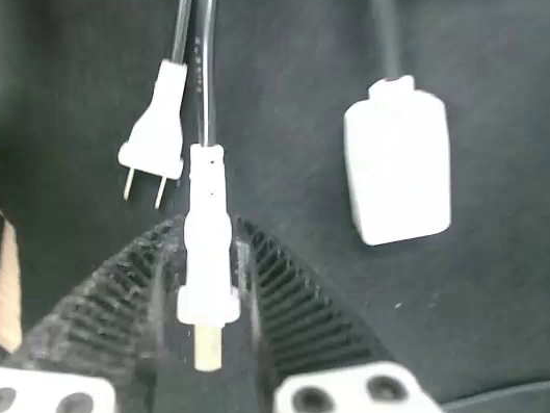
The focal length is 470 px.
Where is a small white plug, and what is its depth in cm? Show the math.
Pixel: (152, 148)
Opposite edges: (131, 132), (182, 134)
Span in pixels = √((182 − 131)² + (134 − 132)²) = 51 px
True span ≈ 2.0 cm
Distance from the camera = focal length × true span ÷ span in pixels = 470 × 2.0 ÷ 51 = 18.4 cm
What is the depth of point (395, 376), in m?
0.078
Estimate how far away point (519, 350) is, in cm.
19.9
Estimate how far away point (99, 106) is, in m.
0.188
